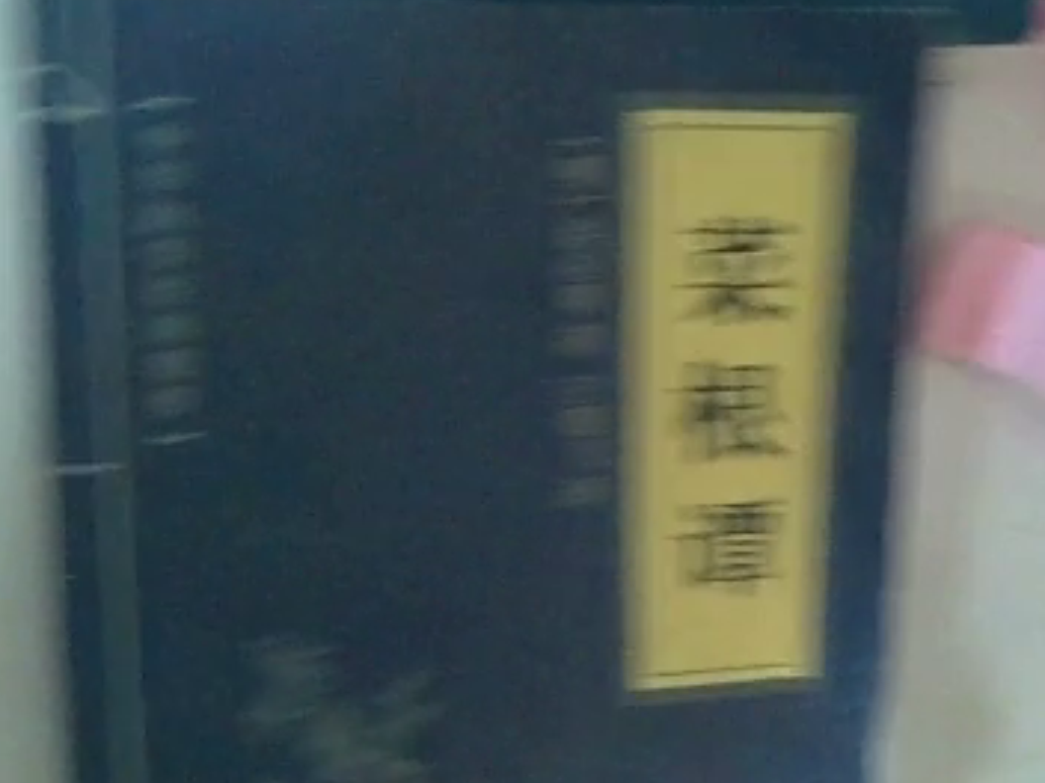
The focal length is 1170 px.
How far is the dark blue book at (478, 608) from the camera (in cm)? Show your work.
Actual span ≈ 12.8 cm
Endpoints: (64, 596), (883, 621)
Span in pixels = sqrt((883 - 64)^2 + (621 - 596)^2) = 819 px
Depth = focal length * actual span / span in pixels = 1170 * 12.8 / 819 = 18.3 cm
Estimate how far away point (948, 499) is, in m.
0.226
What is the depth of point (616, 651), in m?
0.188
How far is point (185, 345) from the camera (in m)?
0.166
